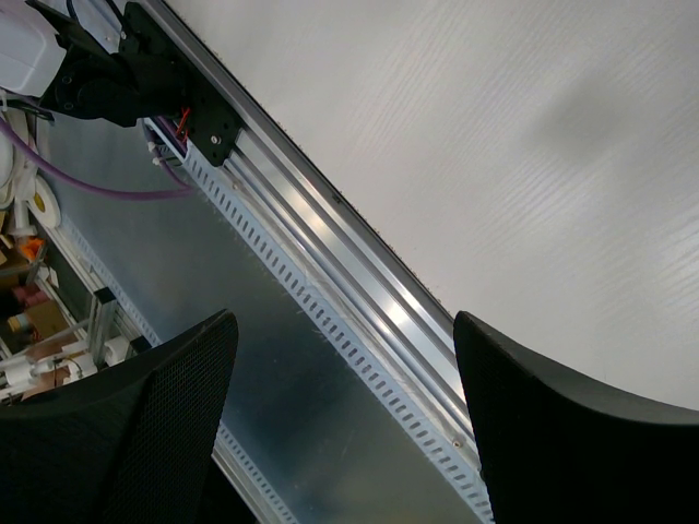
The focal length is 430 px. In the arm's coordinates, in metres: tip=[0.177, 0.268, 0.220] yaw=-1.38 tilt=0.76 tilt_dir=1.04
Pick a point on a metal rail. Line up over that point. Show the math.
Metal rail: pixel (360, 306)
Where the gripper would land: (516, 195)
Gap right in the picture: about -0.134 m
Gap up in the picture: about -0.134 m
Picture right, in the arm's axes = (cos(yaw), sin(yaw)) = (cos(-1.38), sin(-1.38)) = (0.190, -0.982)
Picture up, in the arm's axes = (-sin(yaw), cos(yaw)) = (0.982, 0.190)
Move = gap right * picture right + gap up * picture up = -0.134 * (0.190, -0.982) + (-0.134) * (0.982, 0.190) = (-0.157, 0.106) m
Target = tip + move = (0.177, 0.268) + (-0.157, 0.106) = (0.020, 0.374) m
Length of the move = sqrt((-0.157)^2 + 0.106^2) = 0.189 m
Lined up already (within 0.02 m)? 0.189 >= 0.02, so no
